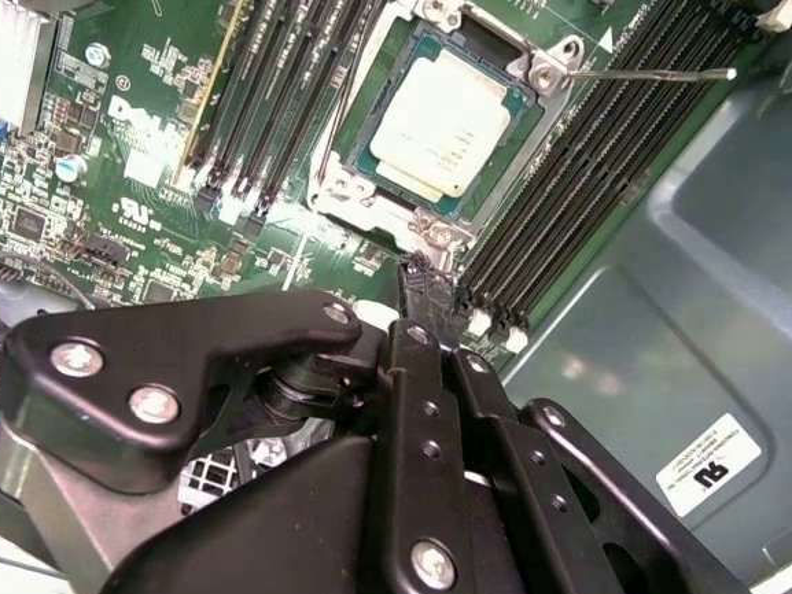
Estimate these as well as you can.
How broad is the small flat square cpu near [455, 126] in cm? Number only.
4.3

Camera distance of the long black memory strips near [581, 158] in cm? Number only.
21.4

